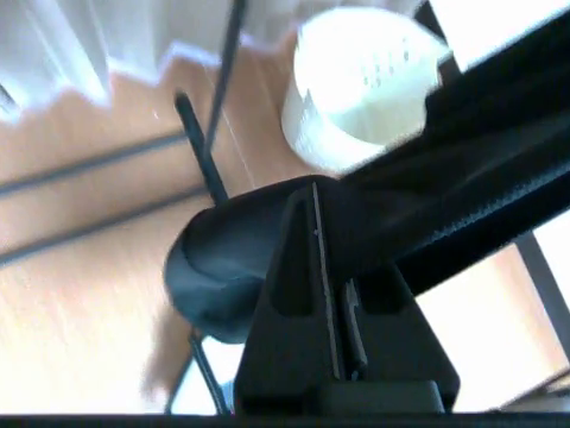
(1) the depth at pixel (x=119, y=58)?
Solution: Around 1.04 m
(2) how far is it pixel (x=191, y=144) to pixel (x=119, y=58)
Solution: Around 0.29 m
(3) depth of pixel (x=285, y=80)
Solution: Around 1.28 m
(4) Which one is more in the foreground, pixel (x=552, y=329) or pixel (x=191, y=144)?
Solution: Pixel (x=191, y=144)
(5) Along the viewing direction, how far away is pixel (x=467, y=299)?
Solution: Around 1.32 m
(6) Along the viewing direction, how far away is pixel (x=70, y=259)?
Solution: Around 1.02 m
